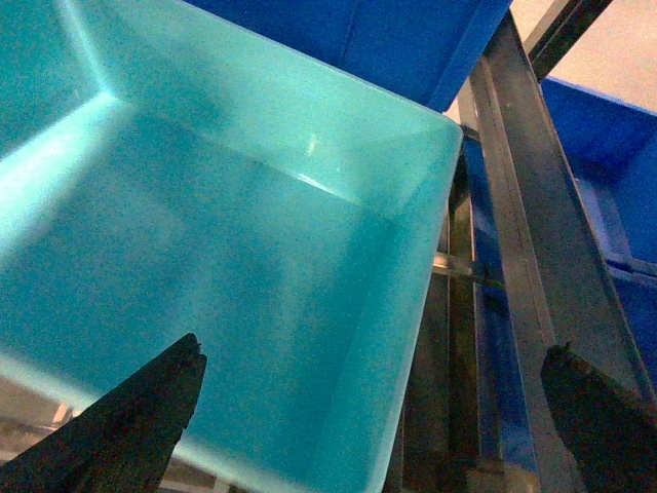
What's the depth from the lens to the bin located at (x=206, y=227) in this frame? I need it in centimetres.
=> 30.4 centimetres
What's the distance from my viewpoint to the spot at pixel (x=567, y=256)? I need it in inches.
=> 13.5 inches
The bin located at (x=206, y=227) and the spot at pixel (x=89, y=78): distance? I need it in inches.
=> 6.0 inches
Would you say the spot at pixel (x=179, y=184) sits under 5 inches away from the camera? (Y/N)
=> N
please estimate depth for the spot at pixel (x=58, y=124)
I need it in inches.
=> 11.8 inches
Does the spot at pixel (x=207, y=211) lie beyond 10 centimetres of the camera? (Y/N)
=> Y
